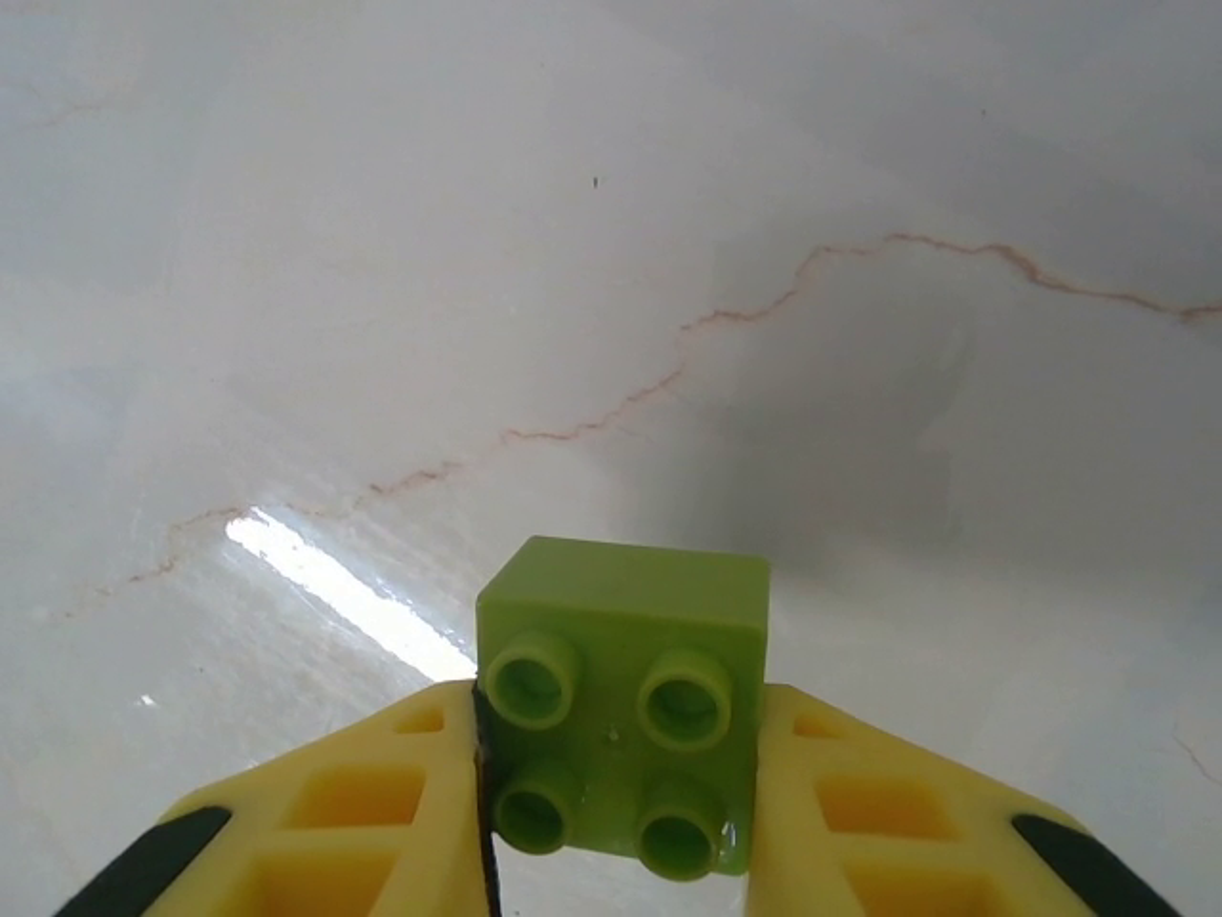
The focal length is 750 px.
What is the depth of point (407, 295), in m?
0.125
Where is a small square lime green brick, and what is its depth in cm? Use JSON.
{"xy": [621, 650], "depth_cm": 8.0}
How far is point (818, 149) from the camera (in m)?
0.105
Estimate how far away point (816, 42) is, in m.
0.102
